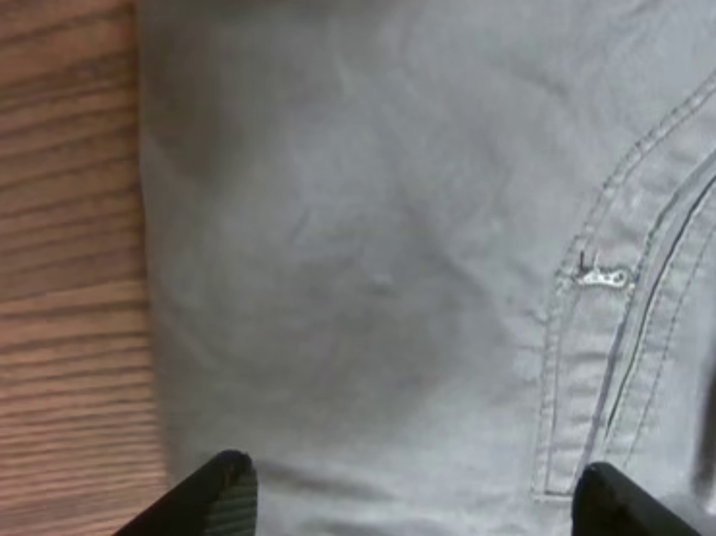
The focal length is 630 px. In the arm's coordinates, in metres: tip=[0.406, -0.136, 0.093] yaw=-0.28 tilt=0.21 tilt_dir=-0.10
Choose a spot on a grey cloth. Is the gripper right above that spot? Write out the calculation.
Grey cloth: at (438, 204)
Where the gripper would land: (346, 239)
Gap right in the image ≈ 0.028 m
Gap up in the image ≈ 0.009 m
Image right, in the arm's axes = (cos(yaw), sin(yaw)) = (cos(-0.28), sin(-0.28)) = (0.961, -0.276)
Image up, in the arm's axes = (-sin(yaw), cos(yaw)) = (0.276, 0.961)
Move = gap right * image right + gap up * image up = 0.028 * (0.961, -0.276) + 0.009 * (0.276, 0.961) = (0.029, 0.001) m
Goal = tip + move = (0.406, -0.136) + (0.029, 0.001) = (0.435, -0.135) m
Distance to move = sqrt(0.029^2 + 0.001^2) = 0.029 m
Lined up (within 0.02 m)? 0.029 >= 0.02, so no
